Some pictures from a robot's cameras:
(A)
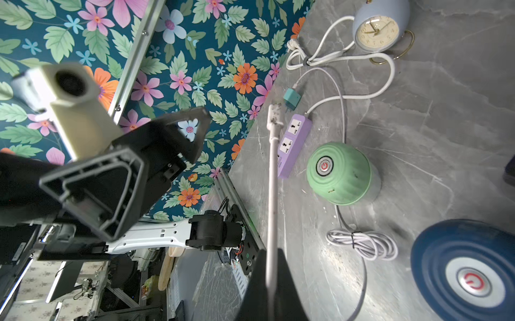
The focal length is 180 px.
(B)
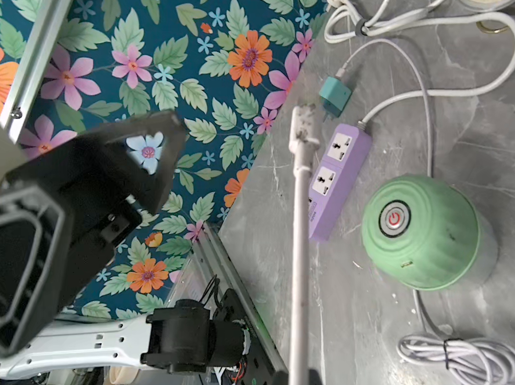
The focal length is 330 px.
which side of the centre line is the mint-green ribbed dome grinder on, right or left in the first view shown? right
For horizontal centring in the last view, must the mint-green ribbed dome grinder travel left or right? left
